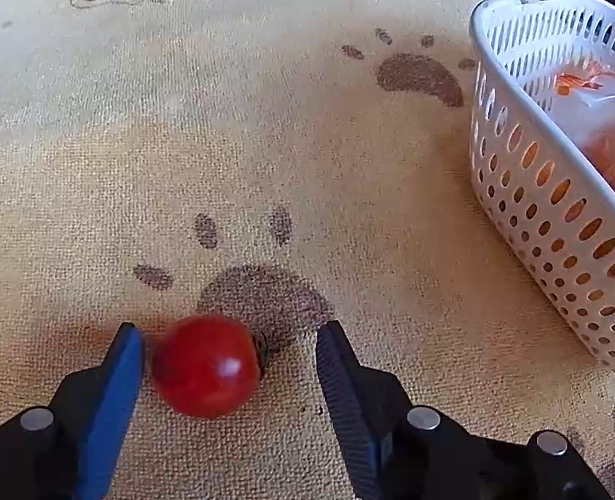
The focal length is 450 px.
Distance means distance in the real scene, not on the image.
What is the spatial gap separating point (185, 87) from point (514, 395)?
0.18 metres

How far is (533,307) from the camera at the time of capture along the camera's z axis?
0.523 feet

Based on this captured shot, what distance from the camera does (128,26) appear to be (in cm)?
20.6

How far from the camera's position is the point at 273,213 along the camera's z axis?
0.532 feet

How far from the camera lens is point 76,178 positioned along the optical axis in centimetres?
15.4

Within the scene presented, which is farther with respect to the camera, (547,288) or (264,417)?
(547,288)

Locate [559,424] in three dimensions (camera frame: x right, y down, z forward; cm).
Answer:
(9.5, 6.4, 13.8)

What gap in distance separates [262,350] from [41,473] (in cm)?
8.4

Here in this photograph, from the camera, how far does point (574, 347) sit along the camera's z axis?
15.3 centimetres

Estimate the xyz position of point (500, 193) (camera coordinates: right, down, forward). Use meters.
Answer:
(0.069, -0.019, 0.148)

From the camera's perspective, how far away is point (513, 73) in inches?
6.86

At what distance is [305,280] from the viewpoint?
15.2 cm

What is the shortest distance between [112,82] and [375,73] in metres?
0.13

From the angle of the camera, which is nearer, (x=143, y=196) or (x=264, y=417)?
(x=264, y=417)

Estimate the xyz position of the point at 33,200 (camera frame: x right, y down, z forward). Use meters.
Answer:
(-0.103, -0.018, 0.146)

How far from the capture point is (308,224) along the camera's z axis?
0.533ft

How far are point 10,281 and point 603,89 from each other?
0.25 meters

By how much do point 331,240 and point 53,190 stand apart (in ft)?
0.35

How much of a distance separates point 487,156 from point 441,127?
54 mm

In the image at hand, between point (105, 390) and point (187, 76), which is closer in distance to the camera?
point (105, 390)

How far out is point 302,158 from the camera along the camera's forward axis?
0.18m

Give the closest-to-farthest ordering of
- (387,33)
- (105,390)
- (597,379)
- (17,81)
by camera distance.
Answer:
(105,390), (597,379), (17,81), (387,33)

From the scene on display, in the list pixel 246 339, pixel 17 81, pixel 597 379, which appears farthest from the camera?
pixel 17 81
